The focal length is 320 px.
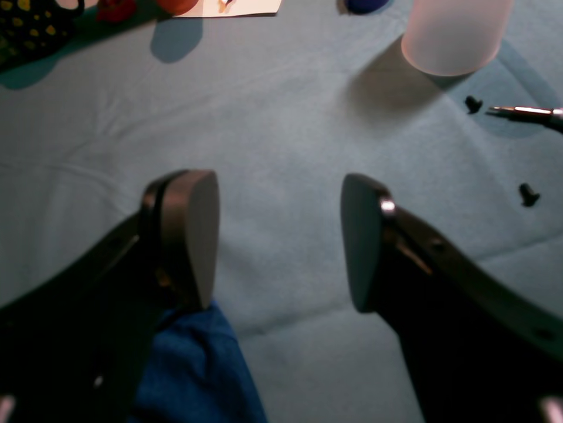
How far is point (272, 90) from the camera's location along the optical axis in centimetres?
32.1

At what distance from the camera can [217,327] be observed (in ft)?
0.736

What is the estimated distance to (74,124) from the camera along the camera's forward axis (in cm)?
34.7

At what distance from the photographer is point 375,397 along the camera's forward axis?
20.4 centimetres

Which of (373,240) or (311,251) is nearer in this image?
(373,240)

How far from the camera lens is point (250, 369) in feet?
0.720

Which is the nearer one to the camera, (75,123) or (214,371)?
(214,371)

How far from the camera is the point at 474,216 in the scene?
0.783ft

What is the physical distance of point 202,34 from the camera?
0.374m

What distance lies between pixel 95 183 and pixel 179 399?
8.44 inches

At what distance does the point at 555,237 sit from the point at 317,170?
17.6cm

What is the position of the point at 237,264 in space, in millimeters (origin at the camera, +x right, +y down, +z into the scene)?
(-35, 42, 251)

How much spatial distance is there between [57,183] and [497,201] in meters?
0.393

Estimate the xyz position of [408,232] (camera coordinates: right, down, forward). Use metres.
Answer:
(0.031, 0.005, 0.078)

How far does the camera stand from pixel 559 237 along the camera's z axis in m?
0.224

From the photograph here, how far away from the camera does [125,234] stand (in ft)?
0.264

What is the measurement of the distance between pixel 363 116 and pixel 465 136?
0.278 ft

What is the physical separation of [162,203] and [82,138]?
0.322 metres

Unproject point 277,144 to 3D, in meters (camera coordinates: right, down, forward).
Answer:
(-0.003, -0.061, 0.293)

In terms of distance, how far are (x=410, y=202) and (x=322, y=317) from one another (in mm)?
111

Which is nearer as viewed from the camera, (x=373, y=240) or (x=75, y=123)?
(x=373, y=240)

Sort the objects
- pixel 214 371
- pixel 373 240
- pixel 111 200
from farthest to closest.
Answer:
1. pixel 111 200
2. pixel 214 371
3. pixel 373 240

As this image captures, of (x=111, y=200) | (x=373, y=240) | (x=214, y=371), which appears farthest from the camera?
(x=111, y=200)
